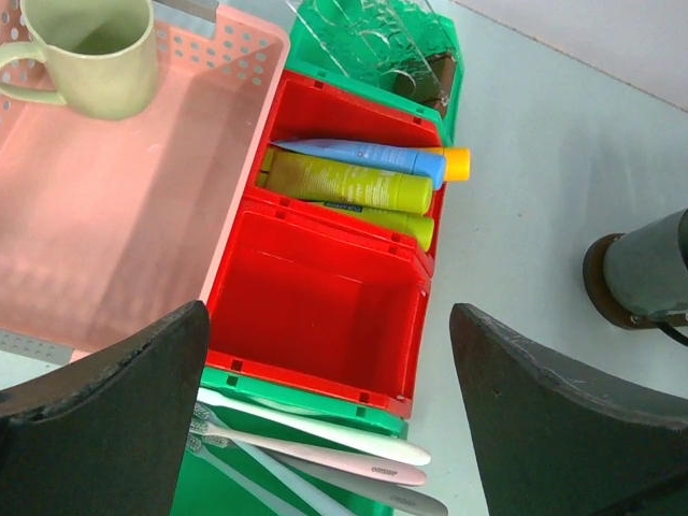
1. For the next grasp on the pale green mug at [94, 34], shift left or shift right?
left
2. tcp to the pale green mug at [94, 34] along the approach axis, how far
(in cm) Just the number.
32.9
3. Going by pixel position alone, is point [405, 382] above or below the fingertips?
below
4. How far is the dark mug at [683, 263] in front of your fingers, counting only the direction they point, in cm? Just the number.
15.6
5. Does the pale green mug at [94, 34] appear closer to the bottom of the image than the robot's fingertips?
no
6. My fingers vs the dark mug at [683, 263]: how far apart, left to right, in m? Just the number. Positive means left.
-0.288
